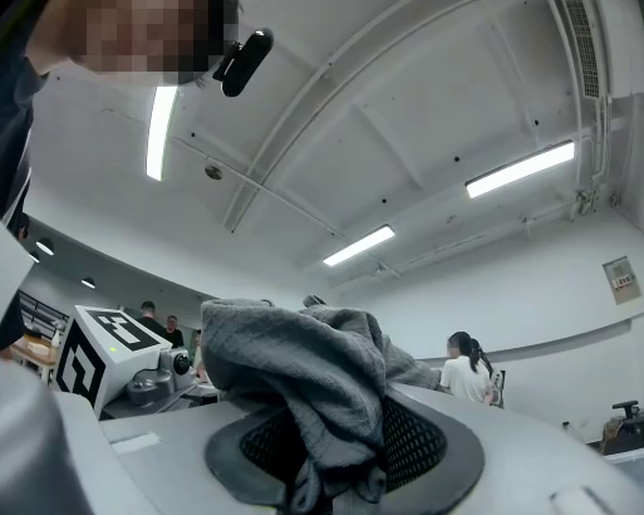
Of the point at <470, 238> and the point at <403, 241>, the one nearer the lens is the point at <470, 238>.
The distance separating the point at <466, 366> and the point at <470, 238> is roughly 6.5 ft.
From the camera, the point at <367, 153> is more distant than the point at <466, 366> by 3.6 ft.
